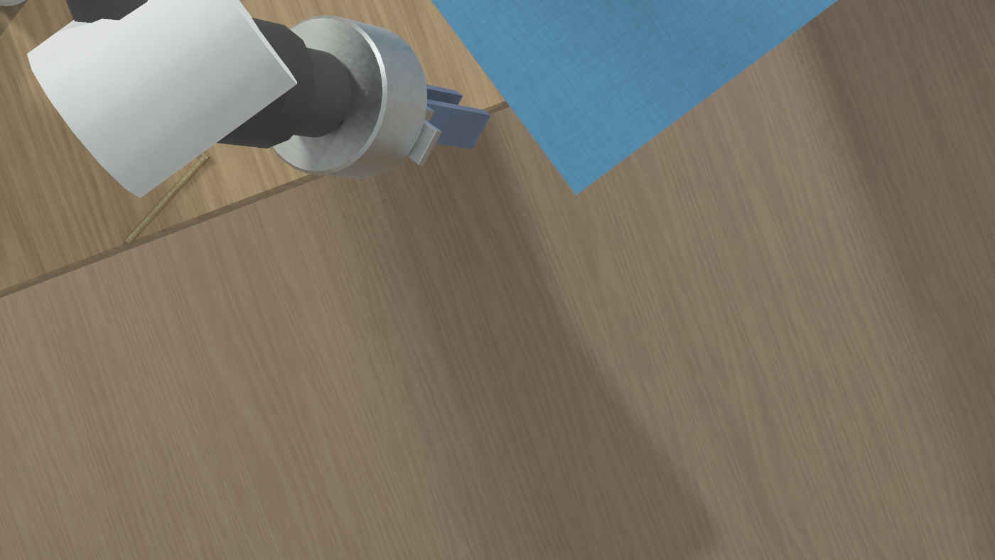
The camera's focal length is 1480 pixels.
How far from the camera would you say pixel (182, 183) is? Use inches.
It's roughly 39.2in from the lens.
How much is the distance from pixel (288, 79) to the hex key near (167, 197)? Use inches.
Around 14.8in, point to point.
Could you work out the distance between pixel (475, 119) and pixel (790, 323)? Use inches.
Somewhere around 37.7in.
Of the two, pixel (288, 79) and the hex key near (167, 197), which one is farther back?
The hex key near (167, 197) sits farther back.
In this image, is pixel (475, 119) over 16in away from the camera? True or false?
true
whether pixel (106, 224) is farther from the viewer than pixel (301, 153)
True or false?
true
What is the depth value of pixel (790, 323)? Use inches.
Maybe 68.3in.
